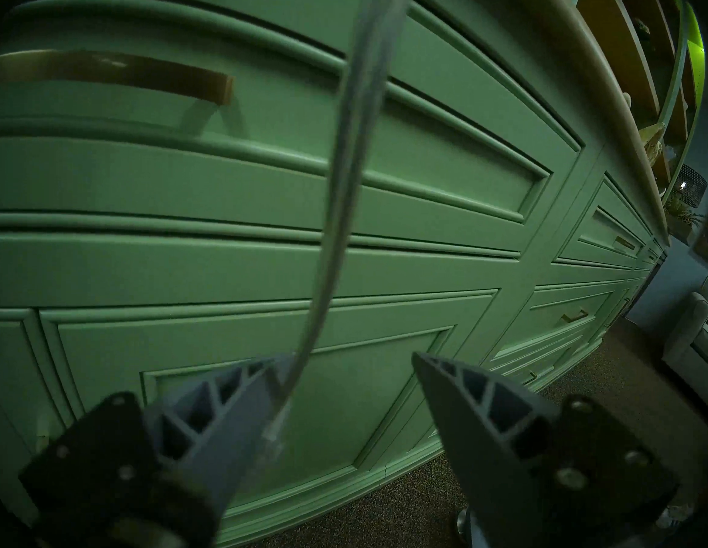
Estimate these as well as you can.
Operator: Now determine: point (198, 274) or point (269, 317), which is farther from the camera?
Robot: point (269, 317)
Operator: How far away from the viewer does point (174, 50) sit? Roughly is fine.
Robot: 0.09 m
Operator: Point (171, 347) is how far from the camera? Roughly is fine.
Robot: 0.16 m
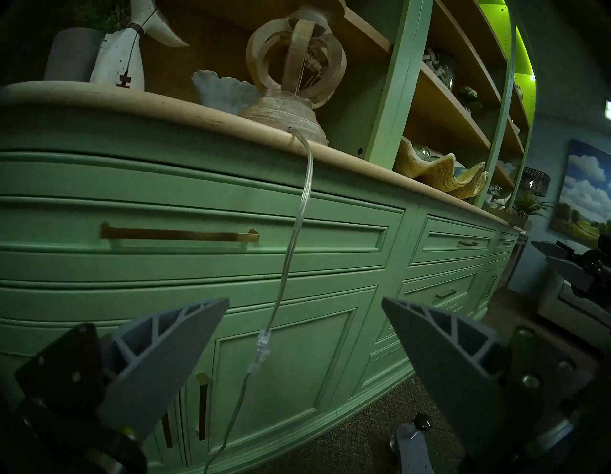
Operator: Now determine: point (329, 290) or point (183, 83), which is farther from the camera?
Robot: point (183, 83)
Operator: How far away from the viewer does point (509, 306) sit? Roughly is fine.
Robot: 2.08 m
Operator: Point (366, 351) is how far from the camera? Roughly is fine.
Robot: 0.62 m
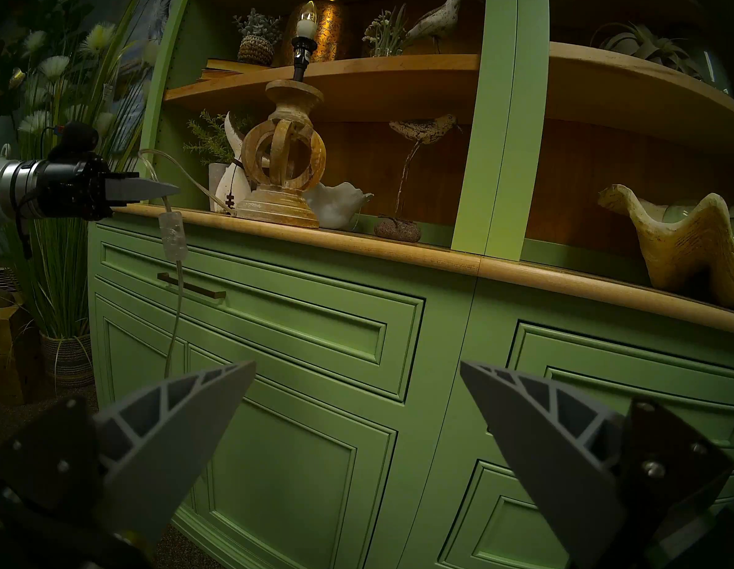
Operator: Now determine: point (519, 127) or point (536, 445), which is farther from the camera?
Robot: point (519, 127)
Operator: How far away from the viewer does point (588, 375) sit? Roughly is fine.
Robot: 0.29 m
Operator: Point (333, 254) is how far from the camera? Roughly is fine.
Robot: 0.39 m
